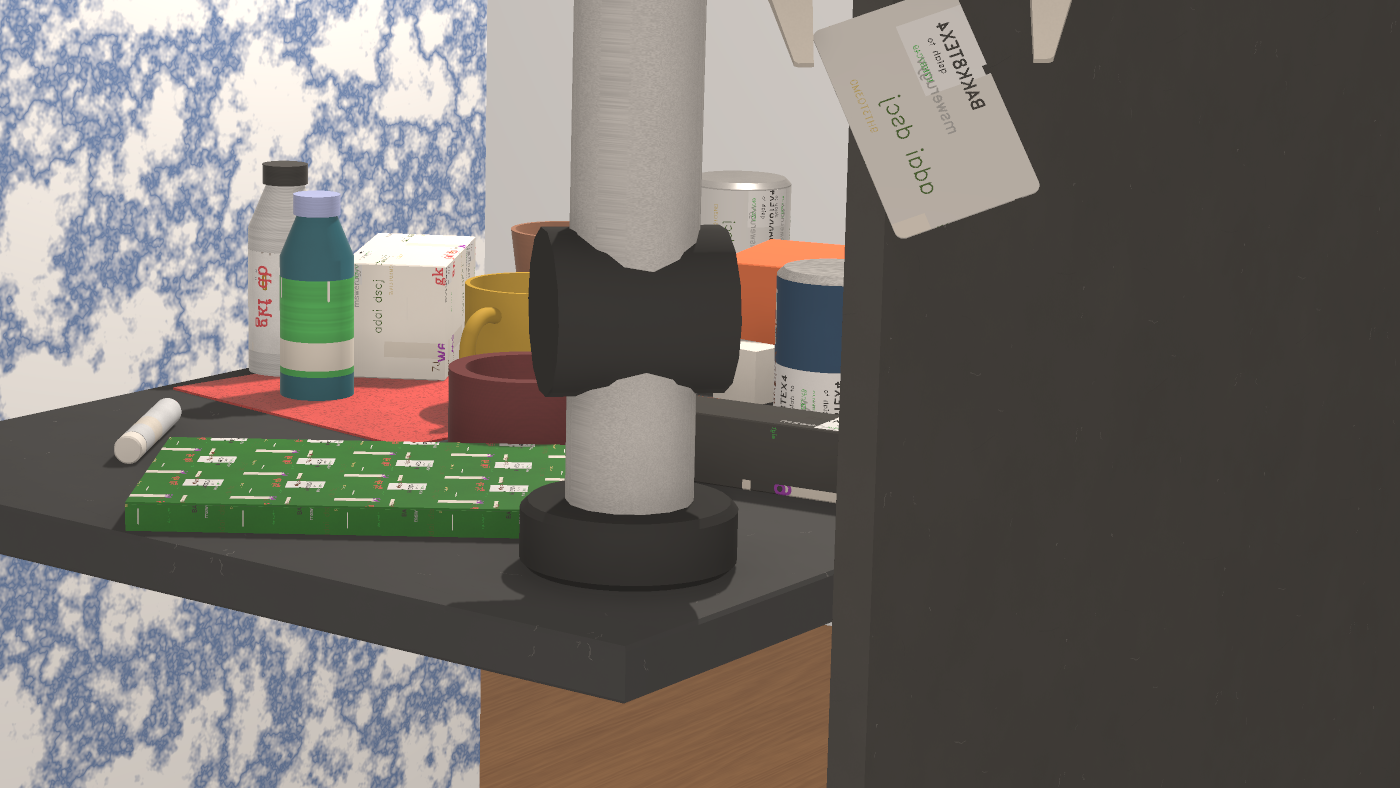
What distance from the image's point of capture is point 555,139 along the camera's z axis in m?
4.835

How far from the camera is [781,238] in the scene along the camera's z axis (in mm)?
2271

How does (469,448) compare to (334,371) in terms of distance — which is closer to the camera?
(469,448)

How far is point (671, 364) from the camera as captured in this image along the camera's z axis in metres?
1.592

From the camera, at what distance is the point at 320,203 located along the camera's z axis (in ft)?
6.566

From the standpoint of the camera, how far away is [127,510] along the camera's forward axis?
5.542 ft

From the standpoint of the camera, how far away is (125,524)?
169.1cm

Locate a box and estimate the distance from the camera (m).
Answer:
(410,304), 2.080 m

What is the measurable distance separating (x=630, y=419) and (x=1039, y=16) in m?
0.521

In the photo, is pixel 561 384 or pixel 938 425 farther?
pixel 561 384

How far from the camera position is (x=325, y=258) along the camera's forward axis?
78.80 inches

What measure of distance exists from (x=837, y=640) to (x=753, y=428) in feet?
1.323

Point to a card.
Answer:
(925,114)

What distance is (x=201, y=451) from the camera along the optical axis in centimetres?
180.9

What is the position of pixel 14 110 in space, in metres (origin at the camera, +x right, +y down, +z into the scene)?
(-0.507, -0.210, 2.334)

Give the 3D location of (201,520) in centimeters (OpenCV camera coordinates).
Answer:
(-26.7, 6.8, 169.1)

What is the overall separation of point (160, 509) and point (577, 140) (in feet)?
1.027

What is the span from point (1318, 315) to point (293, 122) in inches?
42.61

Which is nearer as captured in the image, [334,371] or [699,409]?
[699,409]
